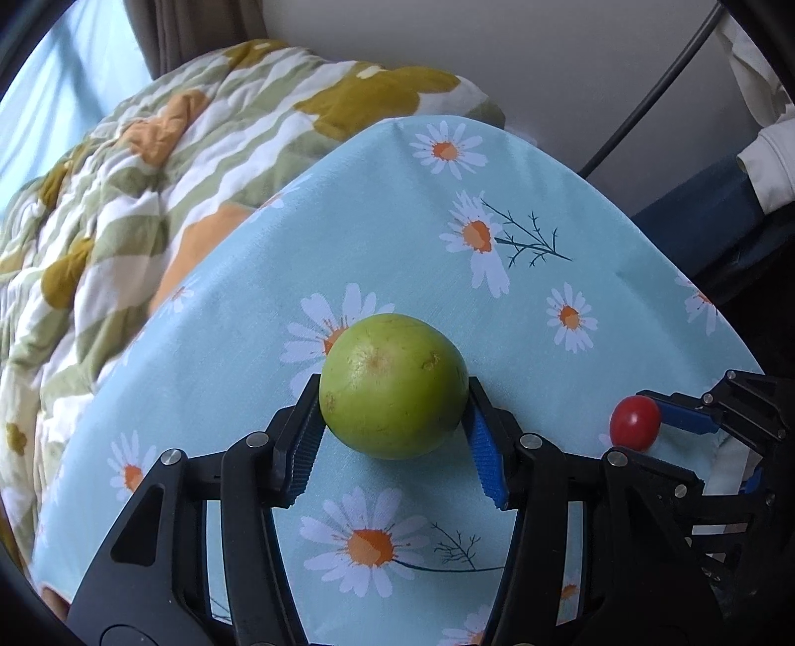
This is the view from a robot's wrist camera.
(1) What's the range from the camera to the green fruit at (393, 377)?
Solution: about 8.5 cm
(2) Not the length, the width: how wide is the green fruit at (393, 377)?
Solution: about 4.8 cm
